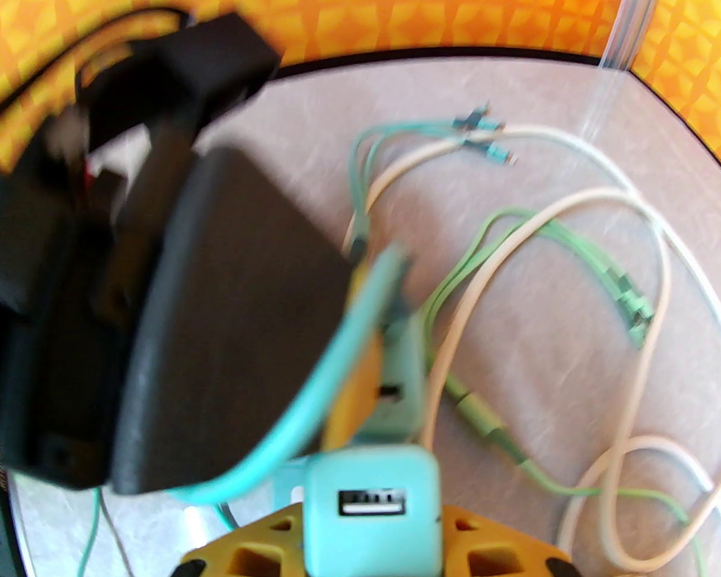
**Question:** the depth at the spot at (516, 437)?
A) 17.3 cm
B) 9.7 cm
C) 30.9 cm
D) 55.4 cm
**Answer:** A) 17.3 cm

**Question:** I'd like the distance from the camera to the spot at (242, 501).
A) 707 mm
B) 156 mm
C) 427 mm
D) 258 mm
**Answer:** B) 156 mm

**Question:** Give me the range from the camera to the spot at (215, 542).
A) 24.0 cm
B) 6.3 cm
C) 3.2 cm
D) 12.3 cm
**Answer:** B) 6.3 cm

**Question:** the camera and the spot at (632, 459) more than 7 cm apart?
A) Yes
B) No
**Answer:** A) Yes

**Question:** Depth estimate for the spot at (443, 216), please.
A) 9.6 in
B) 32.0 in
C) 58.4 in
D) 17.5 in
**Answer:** A) 9.6 in

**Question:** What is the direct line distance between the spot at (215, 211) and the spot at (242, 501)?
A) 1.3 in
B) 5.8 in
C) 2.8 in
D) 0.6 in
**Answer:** B) 5.8 in

